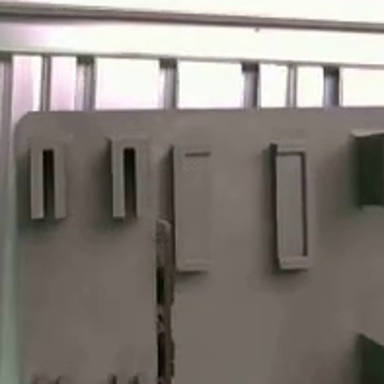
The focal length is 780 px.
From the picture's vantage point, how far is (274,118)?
370 mm

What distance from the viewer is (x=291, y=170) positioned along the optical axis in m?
0.36

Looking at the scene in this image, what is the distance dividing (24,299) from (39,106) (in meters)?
0.09

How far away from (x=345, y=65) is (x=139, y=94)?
10.1 centimetres

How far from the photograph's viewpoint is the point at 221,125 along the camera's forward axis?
0.37m

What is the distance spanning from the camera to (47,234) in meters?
0.36

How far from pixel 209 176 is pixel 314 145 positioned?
54mm

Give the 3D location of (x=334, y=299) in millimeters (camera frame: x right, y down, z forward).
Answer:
(66, 50, 374)

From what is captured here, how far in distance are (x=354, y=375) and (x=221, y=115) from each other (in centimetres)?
13.7

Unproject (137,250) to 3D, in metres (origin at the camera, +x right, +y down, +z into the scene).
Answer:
(-0.026, 0.027, 0.363)

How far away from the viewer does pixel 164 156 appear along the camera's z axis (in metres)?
0.36

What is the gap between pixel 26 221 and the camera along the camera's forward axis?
0.36 meters

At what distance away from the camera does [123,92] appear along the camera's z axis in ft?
1.20

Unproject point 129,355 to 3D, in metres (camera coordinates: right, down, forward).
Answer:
(-0.030, 0.077, 0.364)

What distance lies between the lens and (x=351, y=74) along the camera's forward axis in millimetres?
381

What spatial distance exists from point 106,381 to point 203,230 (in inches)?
3.31

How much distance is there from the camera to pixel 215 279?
368 millimetres

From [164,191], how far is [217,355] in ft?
0.27
